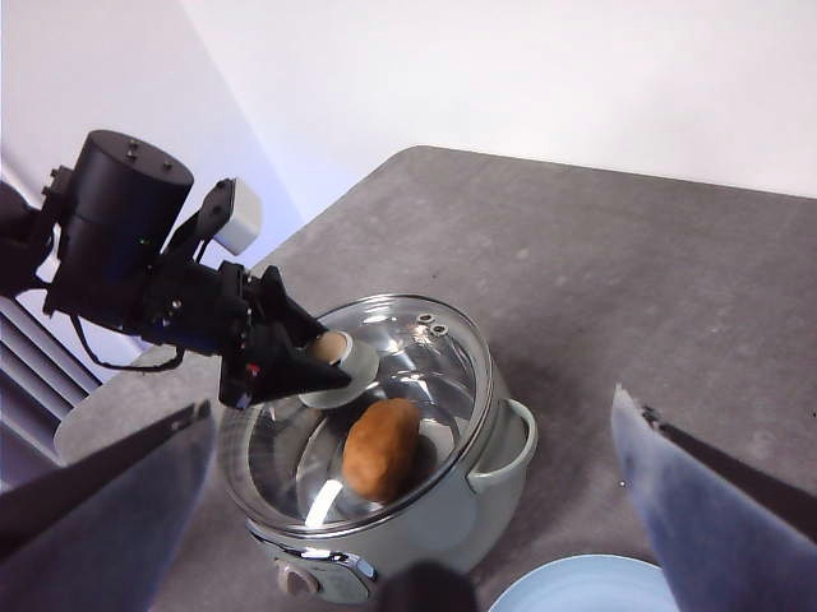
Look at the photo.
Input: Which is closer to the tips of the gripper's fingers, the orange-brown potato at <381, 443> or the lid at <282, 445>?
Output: The orange-brown potato
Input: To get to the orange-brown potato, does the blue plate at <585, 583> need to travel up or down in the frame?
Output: Up
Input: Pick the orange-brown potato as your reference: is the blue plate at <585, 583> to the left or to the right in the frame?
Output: Right
